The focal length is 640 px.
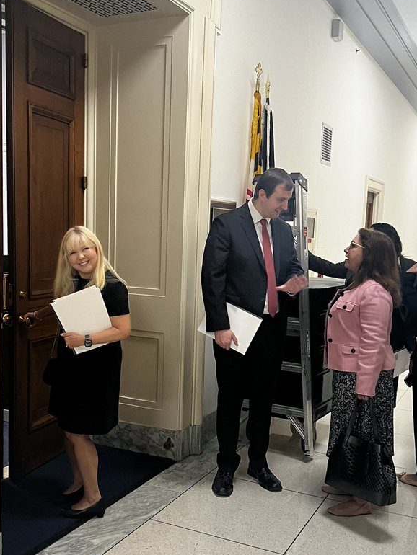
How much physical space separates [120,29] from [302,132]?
227cm

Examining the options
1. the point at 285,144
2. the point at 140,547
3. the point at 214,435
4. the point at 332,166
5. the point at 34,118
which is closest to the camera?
the point at 140,547

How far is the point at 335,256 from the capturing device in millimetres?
7138

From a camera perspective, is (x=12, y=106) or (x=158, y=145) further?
(x=158, y=145)

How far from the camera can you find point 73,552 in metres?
2.77

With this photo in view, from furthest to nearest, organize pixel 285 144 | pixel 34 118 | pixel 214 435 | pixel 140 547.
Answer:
pixel 285 144, pixel 214 435, pixel 34 118, pixel 140 547

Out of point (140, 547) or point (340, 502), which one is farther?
point (340, 502)

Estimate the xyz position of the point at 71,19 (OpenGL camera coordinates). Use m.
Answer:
(-0.79, 1.49, -3.76)

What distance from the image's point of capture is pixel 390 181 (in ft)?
31.4

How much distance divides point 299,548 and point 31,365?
1.70m

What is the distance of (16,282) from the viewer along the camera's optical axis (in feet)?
11.0

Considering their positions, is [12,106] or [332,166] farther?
[332,166]

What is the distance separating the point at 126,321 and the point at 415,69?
7142mm

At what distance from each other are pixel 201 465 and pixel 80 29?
2.71m

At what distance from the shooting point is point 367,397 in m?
3.10

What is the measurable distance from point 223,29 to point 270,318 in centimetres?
192

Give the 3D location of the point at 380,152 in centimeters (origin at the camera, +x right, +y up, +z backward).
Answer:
(229, 166, -880)

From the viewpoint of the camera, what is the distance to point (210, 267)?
11.2 ft

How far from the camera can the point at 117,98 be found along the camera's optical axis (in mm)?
3955

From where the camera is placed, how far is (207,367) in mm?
4275

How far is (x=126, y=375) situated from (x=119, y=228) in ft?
3.05

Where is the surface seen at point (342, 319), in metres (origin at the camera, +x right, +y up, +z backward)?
(0.67, -0.21, -3.25)

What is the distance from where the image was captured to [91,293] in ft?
9.56
